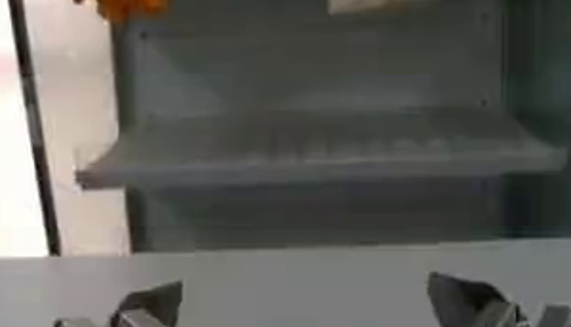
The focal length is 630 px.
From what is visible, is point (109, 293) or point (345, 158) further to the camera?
point (345, 158)

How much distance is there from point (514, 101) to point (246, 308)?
1.118 meters

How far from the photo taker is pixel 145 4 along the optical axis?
3.585 ft

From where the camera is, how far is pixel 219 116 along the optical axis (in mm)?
1537

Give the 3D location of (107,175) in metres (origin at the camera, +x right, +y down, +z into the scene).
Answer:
(-0.333, 0.023, 1.186)

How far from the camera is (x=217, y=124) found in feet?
4.836

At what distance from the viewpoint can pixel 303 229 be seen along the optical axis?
1.571 m

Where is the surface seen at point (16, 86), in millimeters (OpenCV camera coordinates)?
(-767, -219, 1801)

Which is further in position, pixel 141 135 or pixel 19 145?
pixel 19 145

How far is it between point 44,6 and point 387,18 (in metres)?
0.929

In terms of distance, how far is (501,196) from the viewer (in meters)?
1.506

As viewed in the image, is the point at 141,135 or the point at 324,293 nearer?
the point at 324,293

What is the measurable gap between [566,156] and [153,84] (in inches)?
36.83

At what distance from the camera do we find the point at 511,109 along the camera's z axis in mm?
1448

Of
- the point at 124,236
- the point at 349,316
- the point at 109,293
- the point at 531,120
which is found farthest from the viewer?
the point at 124,236

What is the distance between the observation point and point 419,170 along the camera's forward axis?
1143mm

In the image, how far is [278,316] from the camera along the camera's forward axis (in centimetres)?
49.8

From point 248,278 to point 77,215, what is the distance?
4.494 feet

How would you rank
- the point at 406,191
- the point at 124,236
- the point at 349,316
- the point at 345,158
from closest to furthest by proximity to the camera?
the point at 349,316 < the point at 345,158 < the point at 406,191 < the point at 124,236

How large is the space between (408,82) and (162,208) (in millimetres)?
676

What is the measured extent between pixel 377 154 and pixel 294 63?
16.33 inches

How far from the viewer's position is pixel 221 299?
1.746 feet

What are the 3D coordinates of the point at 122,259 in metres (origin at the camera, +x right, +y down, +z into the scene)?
(-0.162, 0.095, 0.628)
